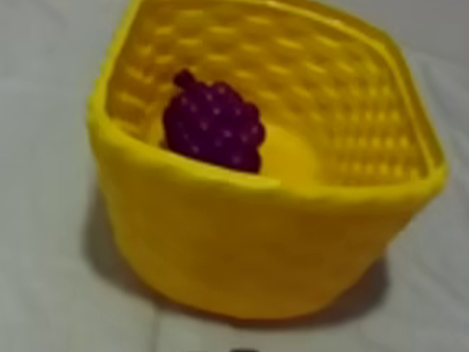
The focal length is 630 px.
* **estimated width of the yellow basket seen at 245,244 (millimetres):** 161
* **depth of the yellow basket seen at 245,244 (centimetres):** 29.2
